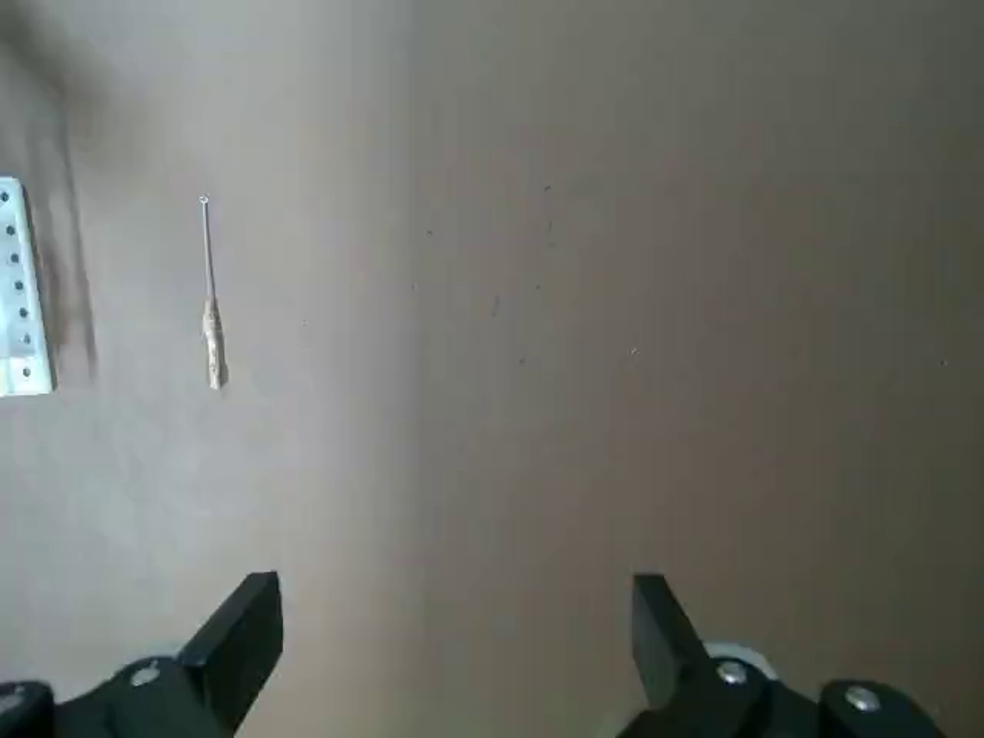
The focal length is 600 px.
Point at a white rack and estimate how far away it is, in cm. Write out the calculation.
Position in the image: (25, 369)
Edge pixels: (26, 208), (26, 394)
Size in pixels = 394 - 208 = 186 px
True size ≈ 18.7 cm
Distance = focal length × true size / size in pixels = 600 × 18.7 / 186 = 60.3 cm
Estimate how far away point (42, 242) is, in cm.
60.3
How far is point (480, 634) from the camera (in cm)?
64.6
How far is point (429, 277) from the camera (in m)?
0.597
